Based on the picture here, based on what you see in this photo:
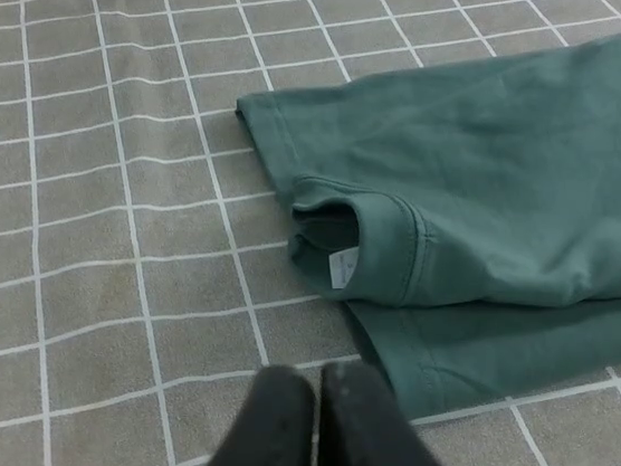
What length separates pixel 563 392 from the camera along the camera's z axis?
432 mm

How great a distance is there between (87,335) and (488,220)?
189mm

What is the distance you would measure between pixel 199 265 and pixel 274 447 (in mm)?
395

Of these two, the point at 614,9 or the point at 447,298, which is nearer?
the point at 447,298

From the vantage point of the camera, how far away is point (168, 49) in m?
0.630

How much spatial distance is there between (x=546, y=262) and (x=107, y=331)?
196mm

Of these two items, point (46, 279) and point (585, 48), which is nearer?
point (46, 279)

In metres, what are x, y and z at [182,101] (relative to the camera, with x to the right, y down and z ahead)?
(-0.075, -0.078, 0.589)

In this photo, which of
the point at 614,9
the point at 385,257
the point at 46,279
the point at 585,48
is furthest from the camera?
the point at 614,9

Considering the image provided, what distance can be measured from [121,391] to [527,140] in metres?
0.227

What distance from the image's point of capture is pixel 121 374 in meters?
0.437

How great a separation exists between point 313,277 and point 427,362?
73mm

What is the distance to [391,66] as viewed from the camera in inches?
24.32

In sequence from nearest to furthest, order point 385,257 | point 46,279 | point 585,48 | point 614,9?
point 385,257 → point 46,279 → point 585,48 → point 614,9

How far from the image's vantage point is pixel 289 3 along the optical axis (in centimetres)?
67.4

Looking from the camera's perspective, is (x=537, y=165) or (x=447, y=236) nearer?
(x=447, y=236)

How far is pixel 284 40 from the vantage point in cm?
63.8

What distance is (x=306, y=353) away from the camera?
1.466 feet

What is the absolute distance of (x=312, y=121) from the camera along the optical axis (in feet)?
1.829

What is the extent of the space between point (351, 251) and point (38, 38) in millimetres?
315

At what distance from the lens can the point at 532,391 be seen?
432 millimetres

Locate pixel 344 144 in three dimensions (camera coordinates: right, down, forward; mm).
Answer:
(18, -48, 542)

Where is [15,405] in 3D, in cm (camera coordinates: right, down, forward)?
(-12.4, 7.2, 42.6)
